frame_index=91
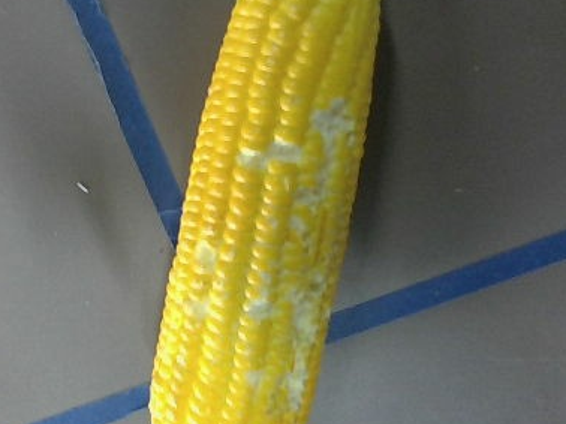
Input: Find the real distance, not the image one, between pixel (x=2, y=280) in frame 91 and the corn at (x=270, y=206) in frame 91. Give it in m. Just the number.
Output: 0.109
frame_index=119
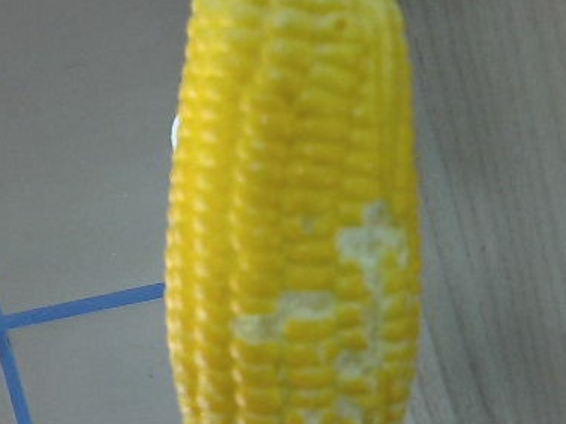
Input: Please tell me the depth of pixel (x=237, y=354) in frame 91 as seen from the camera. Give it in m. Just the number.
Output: 0.195
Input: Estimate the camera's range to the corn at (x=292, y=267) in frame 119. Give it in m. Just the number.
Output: 0.115
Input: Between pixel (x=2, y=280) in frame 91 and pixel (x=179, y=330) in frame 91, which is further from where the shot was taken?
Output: pixel (x=2, y=280) in frame 91
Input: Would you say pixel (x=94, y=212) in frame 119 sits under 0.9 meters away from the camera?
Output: yes
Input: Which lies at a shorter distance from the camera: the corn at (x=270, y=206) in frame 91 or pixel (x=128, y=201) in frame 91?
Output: corn at (x=270, y=206) in frame 91
